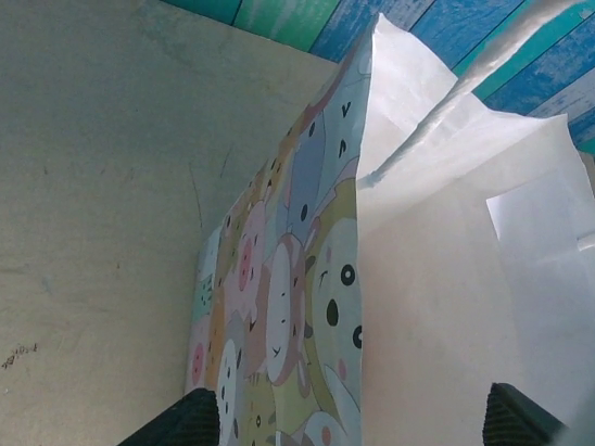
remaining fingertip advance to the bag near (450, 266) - 6 inches
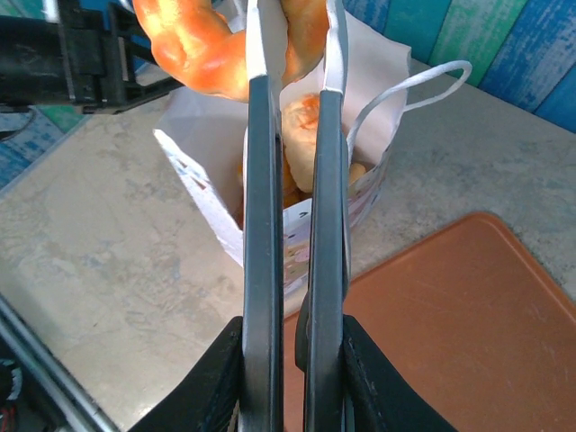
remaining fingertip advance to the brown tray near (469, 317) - 10 inches
